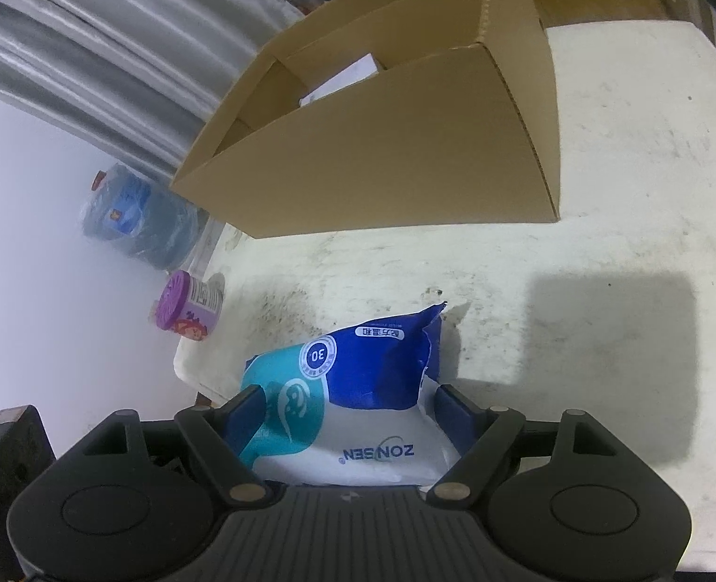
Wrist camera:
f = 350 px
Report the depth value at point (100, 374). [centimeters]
Its depth is about 96.3 cm.

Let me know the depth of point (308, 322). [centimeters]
I'd say 24.6 cm.

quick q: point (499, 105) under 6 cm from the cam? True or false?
false

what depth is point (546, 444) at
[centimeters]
Maybe 7.6 cm.

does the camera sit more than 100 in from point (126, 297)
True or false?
false

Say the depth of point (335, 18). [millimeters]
273 mm from the camera.

